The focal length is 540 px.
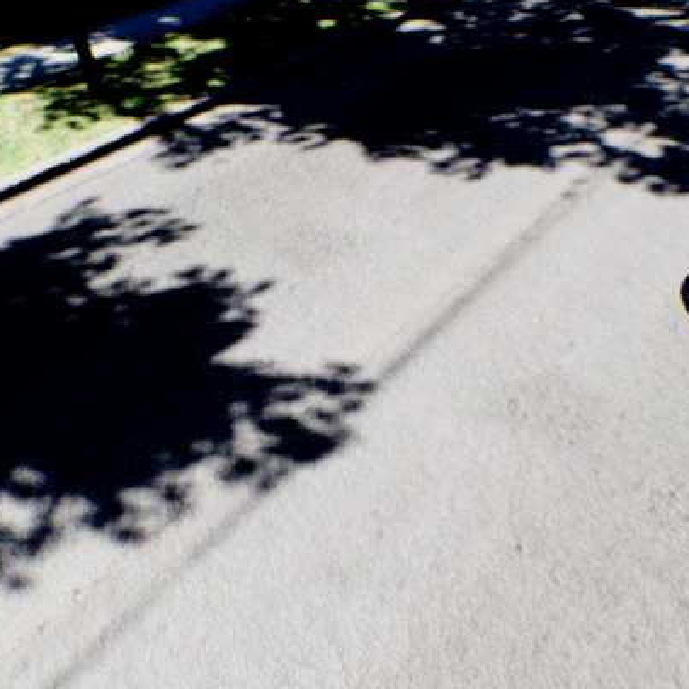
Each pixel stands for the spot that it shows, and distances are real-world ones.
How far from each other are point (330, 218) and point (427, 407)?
2463mm

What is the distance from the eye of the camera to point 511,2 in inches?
371

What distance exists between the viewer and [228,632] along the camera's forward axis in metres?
3.12

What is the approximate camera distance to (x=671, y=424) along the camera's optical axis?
13.1 ft

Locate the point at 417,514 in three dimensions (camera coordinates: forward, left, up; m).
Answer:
(3.57, -0.48, -1.14)

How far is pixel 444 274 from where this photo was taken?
16.6ft

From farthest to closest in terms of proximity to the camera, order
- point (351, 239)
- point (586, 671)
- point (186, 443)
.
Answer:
point (351, 239) → point (186, 443) → point (586, 671)

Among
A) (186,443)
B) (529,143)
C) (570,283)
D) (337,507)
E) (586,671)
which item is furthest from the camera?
(529,143)

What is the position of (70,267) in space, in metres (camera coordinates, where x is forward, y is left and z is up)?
(5.23, 2.62, 0.72)

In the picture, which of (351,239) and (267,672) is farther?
(351,239)

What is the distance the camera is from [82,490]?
3717mm

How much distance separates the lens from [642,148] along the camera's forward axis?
639 cm

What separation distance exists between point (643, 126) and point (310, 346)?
17.0 ft

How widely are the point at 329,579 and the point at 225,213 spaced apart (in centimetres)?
389

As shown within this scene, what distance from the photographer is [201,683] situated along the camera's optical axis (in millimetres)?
2957

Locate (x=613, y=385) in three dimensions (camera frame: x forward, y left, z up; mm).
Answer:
(4232, -2087, -327)

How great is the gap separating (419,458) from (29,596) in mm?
2627

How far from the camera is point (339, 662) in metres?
3.01

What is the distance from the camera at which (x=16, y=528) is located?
3550mm

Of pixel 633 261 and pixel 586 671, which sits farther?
pixel 633 261

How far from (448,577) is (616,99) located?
21.8ft

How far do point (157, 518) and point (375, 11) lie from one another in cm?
864

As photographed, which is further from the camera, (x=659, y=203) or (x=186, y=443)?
(x=659, y=203)
